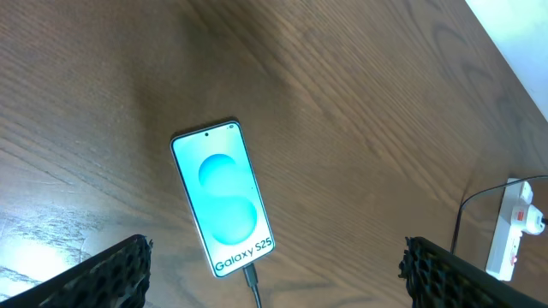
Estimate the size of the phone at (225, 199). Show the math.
Physical size ≈ 14.4 cm
Opposite edges: (203, 129), (246, 264)
Size in the image = √((246 − 203)² + (264 − 129)²) = 142 px
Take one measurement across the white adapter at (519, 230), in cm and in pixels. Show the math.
Physical size ≈ 19.7 cm
Opposite edges: (507, 280), (530, 186)
Size in the image = √((530 − 507)² + (280 − 186)²) = 97 px
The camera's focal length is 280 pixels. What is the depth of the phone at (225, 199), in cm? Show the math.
Distance from the camera = focal length × physical size ÷ size in the image = 280 × 14.4 ÷ 142 = 28.4 cm
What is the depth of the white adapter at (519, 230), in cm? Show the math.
Distance from the camera = focal length × physical size ÷ size in the image = 280 × 19.7 ÷ 97 = 56.9 cm
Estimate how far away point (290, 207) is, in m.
0.32
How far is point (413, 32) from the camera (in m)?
0.42
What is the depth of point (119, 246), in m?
0.08
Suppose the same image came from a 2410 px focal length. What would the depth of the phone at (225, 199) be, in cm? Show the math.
Distance from the camera = focal length × physical size ÷ size in the image = 2410 × 14.4 ÷ 142 = 244.4 cm
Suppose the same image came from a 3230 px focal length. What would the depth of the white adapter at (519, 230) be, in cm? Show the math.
Distance from the camera = focal length × physical size ÷ size in the image = 3230 × 19.7 ÷ 97 = 656.0 cm
